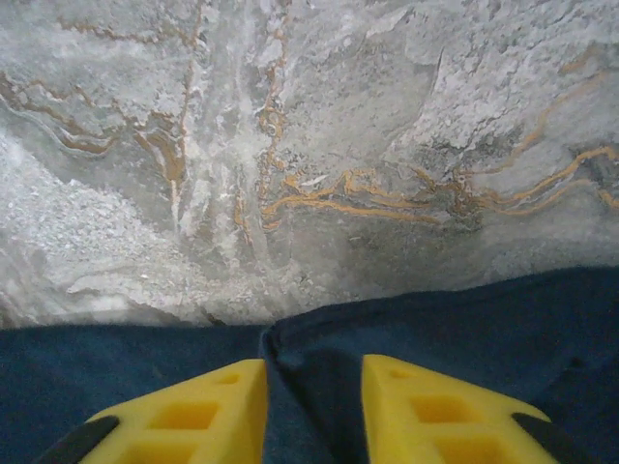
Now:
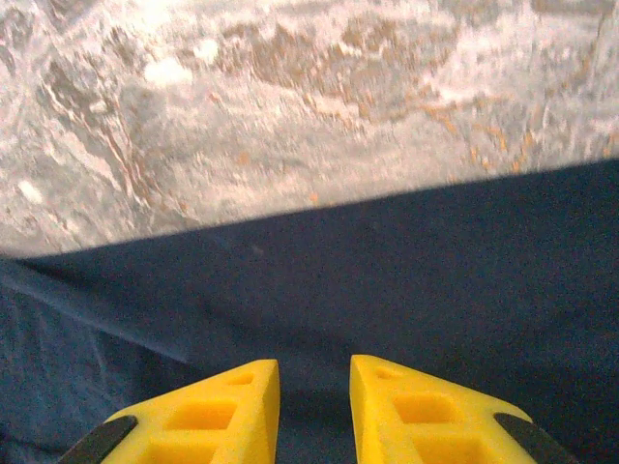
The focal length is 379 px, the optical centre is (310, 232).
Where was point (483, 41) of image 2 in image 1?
out of view
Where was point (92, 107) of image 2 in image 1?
out of view
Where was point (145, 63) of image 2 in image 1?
out of view
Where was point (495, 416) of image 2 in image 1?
on the gripper
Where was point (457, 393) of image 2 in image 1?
on the gripper
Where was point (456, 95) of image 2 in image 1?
out of view
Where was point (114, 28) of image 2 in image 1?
out of view
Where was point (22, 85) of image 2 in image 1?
out of view
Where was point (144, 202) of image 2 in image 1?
out of view
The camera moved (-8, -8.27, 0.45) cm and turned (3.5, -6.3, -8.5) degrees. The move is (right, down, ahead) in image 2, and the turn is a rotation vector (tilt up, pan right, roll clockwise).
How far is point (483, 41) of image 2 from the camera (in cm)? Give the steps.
Match in image 1: out of view, so can't triangulate
Estimated depth: about 14.5 cm
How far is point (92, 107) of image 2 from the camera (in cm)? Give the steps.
Match in image 1: out of view, so can't triangulate
Estimated depth: about 24.8 cm
